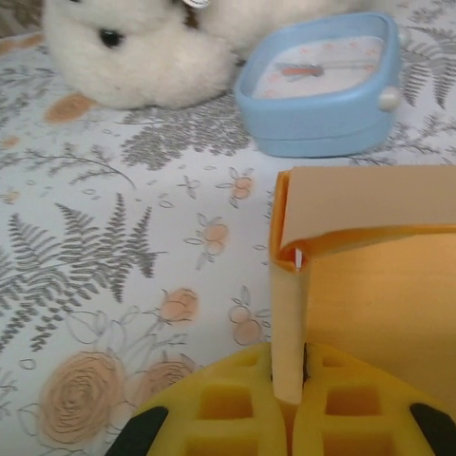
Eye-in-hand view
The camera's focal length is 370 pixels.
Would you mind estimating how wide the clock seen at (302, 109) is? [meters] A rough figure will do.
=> I'd estimate 0.09 m.
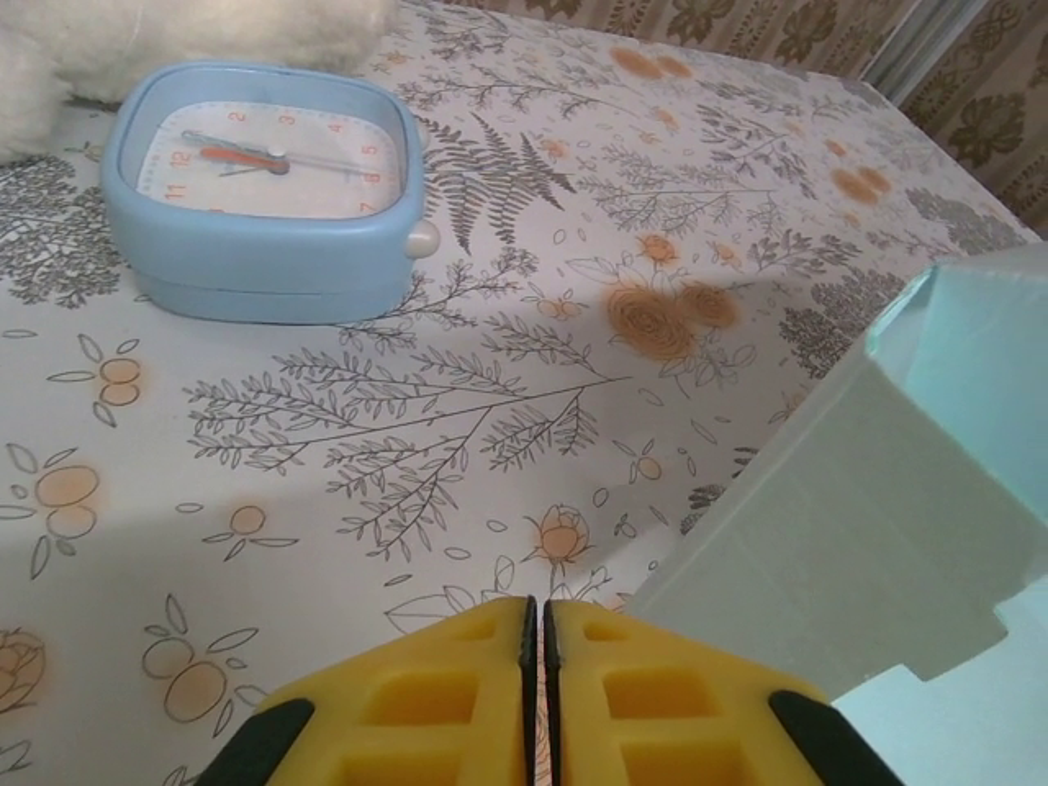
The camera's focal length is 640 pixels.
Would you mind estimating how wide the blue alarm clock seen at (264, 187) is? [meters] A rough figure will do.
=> I'd estimate 0.08 m.
